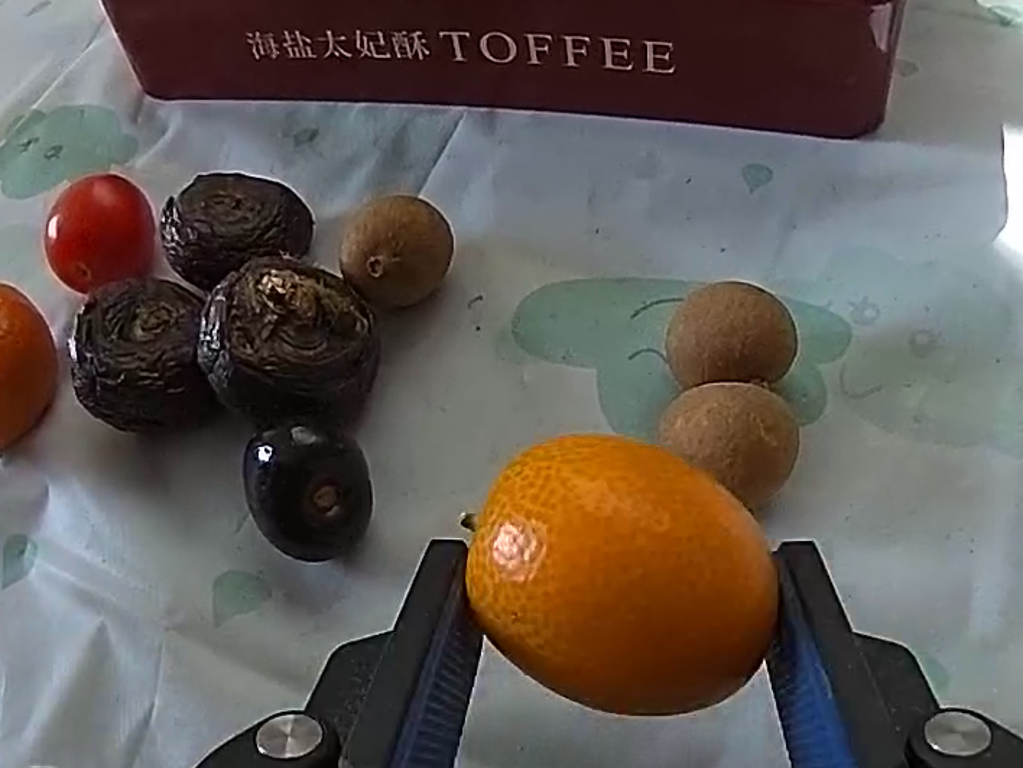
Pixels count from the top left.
Query: If the orange located at (x=623, y=580) were turned to face the red tomato located at (x=101, y=222), would it be facing to the left or right in the photo?
Result: left
Query: Imagine looking back at the camera from the far side of the scene. Would the orange located at (x=623, y=580) be on your left or right compared to the red tomato located at (x=101, y=222)?
Result: left
Query: A time-of-flight sensor at the camera times light round trips. Which gives the shorter round trip: the orange located at (x=623, y=580) or the red tomato located at (x=101, y=222)?
Result: the orange
Query: If the orange located at (x=623, y=580) and the red tomato located at (x=101, y=222) were lined up directly in front of the lens without changing how far each is from it, which would stay fully visible, the orange located at (x=623, y=580) or the red tomato located at (x=101, y=222)?
Result: the orange
